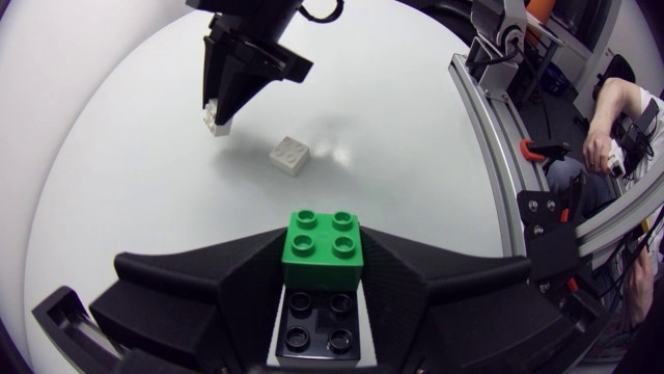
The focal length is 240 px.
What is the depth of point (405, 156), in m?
0.26
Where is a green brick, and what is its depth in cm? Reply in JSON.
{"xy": [322, 259], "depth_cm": 8.2}
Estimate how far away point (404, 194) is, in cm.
23.9
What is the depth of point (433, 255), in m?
0.06
